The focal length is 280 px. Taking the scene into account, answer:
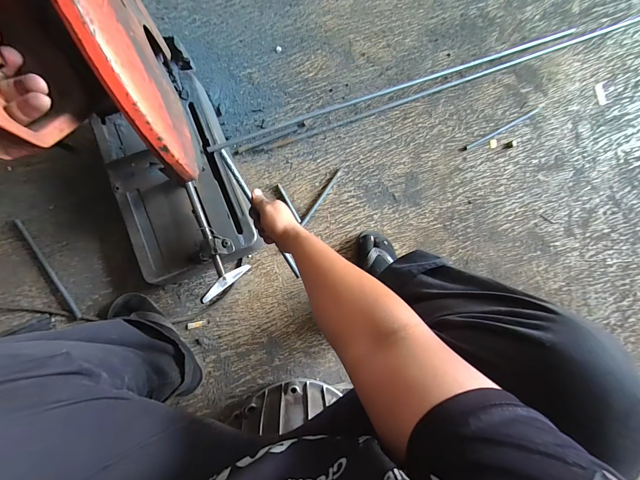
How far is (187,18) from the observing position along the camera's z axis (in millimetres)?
730

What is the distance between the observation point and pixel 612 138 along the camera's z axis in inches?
31.24

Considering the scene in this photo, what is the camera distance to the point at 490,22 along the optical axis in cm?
79.6

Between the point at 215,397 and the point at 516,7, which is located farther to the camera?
the point at 516,7

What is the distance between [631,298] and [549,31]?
30.80 inches

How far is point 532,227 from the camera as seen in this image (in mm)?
734

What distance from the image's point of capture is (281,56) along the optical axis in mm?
739

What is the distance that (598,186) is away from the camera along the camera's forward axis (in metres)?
0.765

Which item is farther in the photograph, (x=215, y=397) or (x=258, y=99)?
(x=258, y=99)

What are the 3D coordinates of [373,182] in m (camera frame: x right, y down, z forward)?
(0.140, -0.149, 0.715)

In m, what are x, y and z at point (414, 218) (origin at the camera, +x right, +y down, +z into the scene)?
(0.245, -0.056, 0.712)

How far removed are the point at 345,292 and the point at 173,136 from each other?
0.268m

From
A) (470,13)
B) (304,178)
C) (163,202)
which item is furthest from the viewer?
(470,13)

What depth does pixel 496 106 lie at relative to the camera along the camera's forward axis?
0.762 m

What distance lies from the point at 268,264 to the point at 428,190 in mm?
456

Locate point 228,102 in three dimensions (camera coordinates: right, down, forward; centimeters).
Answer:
(-23.7, -35.5, 71.0)

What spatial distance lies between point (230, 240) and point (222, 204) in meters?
0.083

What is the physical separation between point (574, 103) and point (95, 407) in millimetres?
1217

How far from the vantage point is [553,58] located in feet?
2.650

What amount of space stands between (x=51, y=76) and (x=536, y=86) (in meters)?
1.055

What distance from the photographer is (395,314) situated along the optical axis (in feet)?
0.940

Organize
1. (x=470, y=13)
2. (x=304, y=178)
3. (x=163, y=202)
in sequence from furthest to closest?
(x=470, y=13) → (x=304, y=178) → (x=163, y=202)
